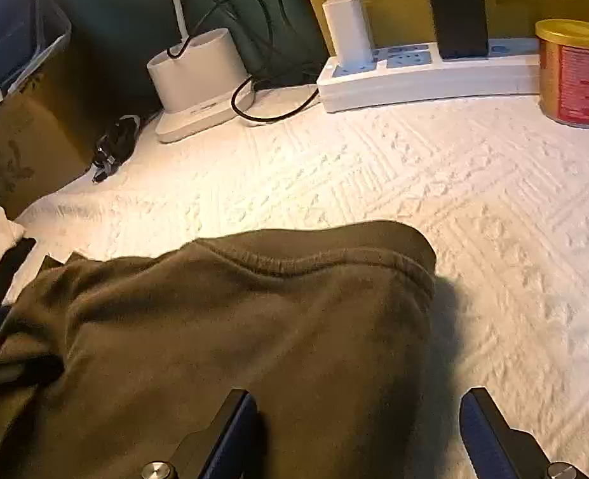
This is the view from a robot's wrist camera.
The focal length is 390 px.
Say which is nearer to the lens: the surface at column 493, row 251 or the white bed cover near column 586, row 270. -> The white bed cover near column 586, row 270 sits closer.
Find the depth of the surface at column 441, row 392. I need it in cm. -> 11.6 centimeters, roughly.
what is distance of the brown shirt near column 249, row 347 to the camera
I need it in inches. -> Looks like 5.3 inches.
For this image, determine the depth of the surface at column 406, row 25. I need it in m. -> It's 0.278 meters away.
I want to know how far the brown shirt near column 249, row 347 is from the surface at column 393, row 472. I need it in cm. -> I get 6.7 centimeters.
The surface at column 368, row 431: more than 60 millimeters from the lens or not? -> Yes.
